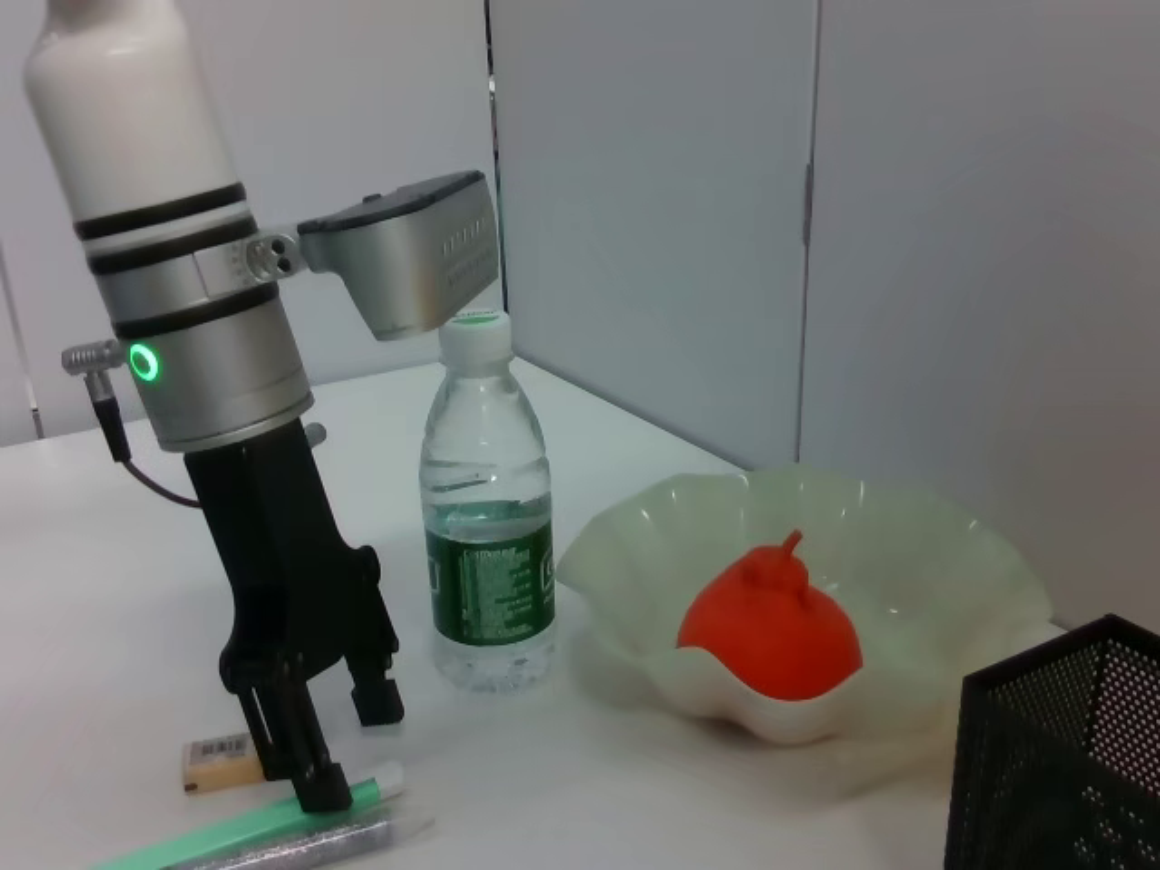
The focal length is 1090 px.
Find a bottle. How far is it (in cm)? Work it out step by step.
Location: (486, 526)
Edges: (475, 312), (497, 692)
Size in pixels = √((497 - 475)² + (692 - 312)²) = 381 px
Physical size ≈ 17.9 cm
Distance from the camera = focal length · physical size / size in pixels = 1090 · 17.9 / 381 = 51.2 cm
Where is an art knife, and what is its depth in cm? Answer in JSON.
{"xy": [238, 832], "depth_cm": 42.7}
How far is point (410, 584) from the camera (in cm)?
62.3
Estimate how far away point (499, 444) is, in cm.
48.6
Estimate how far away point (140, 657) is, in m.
0.560
